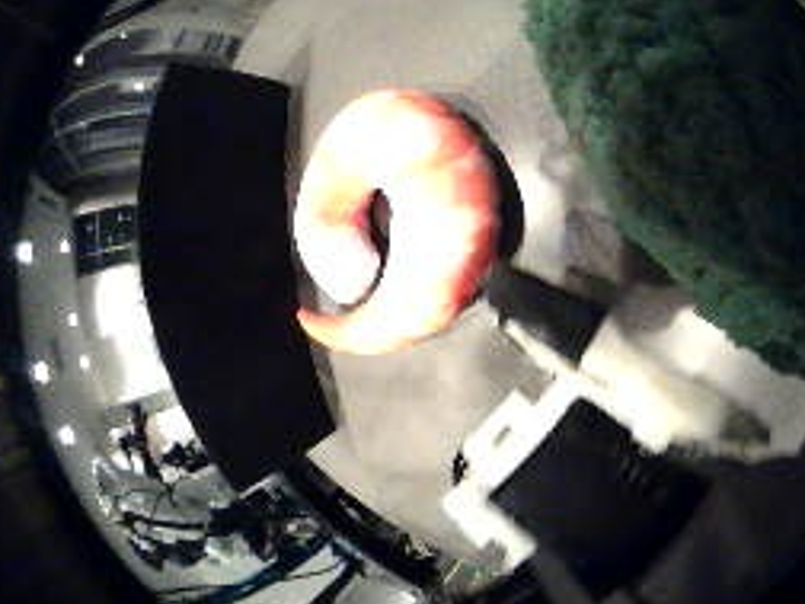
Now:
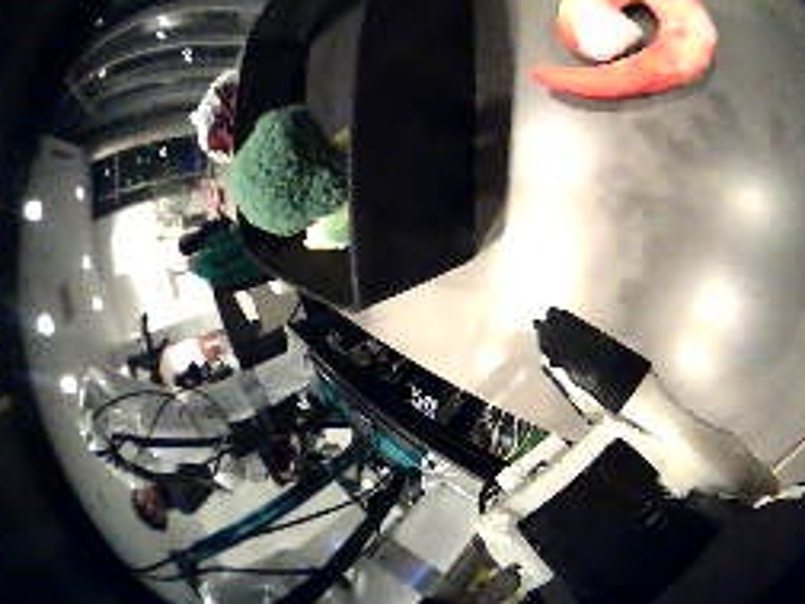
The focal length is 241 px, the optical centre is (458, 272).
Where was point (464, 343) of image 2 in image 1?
[357, 482]
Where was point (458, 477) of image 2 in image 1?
[382, 570]
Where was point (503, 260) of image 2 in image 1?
[353, 439]
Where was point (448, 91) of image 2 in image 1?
[257, 326]
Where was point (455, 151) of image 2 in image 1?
[281, 371]
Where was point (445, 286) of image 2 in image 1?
[329, 441]
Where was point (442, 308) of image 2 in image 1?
[334, 455]
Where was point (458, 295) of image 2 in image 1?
[339, 451]
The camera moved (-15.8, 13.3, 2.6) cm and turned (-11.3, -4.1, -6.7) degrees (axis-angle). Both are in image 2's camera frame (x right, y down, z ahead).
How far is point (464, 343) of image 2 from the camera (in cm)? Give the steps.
Match in image 1: (357, 482)
Lens distortion: too large to triangulate
Depth by eye ≈ 28.5 cm
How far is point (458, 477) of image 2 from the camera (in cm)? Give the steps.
Match in image 1: (382, 570)
Lens distortion: too large to triangulate
Depth by eye ≈ 26.8 cm
